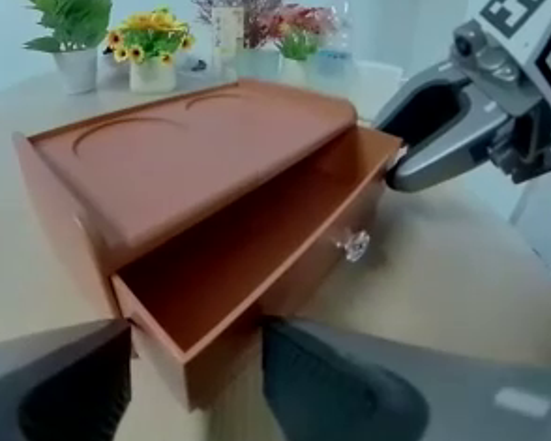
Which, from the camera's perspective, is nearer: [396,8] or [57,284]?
[57,284]

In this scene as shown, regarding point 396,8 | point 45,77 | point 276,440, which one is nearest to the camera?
point 276,440

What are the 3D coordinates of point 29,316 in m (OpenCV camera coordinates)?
(-0.148, 0.066, 0.130)

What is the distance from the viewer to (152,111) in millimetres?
209

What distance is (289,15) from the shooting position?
0.46 m

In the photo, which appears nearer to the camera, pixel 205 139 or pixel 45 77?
pixel 205 139

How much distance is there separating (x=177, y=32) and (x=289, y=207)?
1.617ft

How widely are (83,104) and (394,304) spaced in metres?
0.59

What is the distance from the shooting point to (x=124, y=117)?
0.19 meters

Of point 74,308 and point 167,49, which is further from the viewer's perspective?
point 167,49

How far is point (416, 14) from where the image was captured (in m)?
0.83

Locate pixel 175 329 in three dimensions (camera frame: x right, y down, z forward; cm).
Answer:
(-4.6, 5.4, 12.7)

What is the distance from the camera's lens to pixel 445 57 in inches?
29.60

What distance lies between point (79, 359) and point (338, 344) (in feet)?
0.22

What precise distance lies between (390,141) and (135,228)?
0.22 metres

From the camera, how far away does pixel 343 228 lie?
0.15m

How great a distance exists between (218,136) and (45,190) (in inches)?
4.60

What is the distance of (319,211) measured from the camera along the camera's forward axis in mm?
205

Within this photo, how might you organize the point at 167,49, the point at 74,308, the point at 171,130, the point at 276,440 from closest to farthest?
the point at 276,440, the point at 74,308, the point at 171,130, the point at 167,49

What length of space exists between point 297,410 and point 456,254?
0.23 m

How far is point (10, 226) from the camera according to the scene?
178mm

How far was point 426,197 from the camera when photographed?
1.025 feet

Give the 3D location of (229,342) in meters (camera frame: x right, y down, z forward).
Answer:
(-0.015, 0.044, 0.098)
